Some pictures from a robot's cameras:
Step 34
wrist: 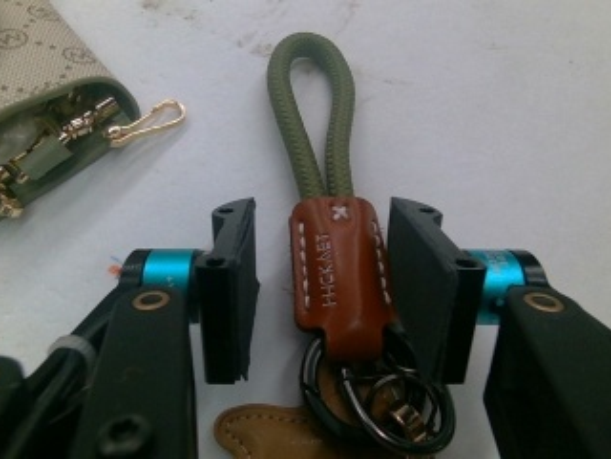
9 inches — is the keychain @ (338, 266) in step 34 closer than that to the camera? Yes.
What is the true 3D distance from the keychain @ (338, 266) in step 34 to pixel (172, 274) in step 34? 1.5 inches.
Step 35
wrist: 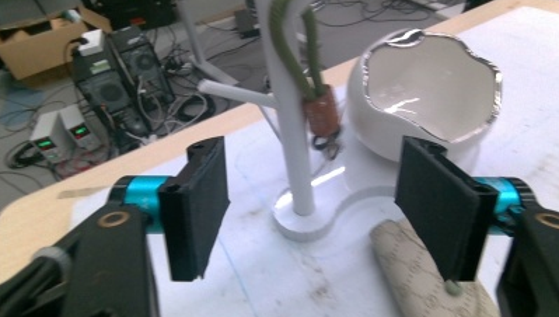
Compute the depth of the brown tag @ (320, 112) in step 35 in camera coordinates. 7.3 inches.
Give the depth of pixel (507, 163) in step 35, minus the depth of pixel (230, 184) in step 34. 7.0 inches.
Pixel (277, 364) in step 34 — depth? 4.0 inches.
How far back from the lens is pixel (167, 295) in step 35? 10.1 inches.
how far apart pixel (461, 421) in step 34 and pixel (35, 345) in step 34 4.2 inches.
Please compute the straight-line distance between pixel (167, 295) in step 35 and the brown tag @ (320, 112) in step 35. 7.8 inches.
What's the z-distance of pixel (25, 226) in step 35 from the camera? 13.3 inches.
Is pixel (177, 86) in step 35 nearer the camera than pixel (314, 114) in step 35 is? No.
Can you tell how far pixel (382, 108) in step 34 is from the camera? 5.4 inches.
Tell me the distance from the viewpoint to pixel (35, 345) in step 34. 4.0 inches.
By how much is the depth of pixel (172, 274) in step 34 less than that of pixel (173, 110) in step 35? 58.8 inches.
